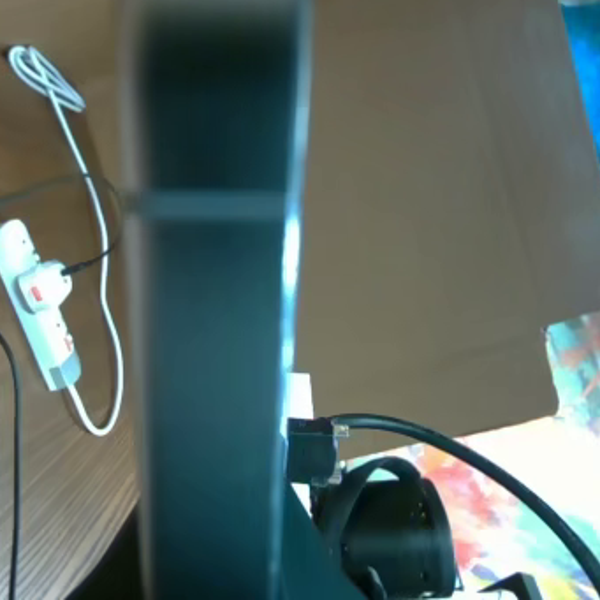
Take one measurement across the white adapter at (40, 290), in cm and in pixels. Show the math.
True span ~ 20.4 cm
Endpoints: (11, 221), (77, 378)
Apparent span = sqrt((77 - 11)**2 + (378 - 221)**2) = 170 px
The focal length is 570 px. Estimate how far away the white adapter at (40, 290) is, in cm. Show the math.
Distance from the camera = focal length * true span / apparent span = 570 * 20.4 / 170 = 68.4 cm
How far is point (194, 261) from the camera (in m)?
0.05
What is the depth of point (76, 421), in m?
0.71
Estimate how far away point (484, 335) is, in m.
0.96
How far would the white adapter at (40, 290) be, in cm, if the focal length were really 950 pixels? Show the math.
Distance from the camera = focal length * true span / apparent span = 950 * 20.4 / 170 = 114.0 cm
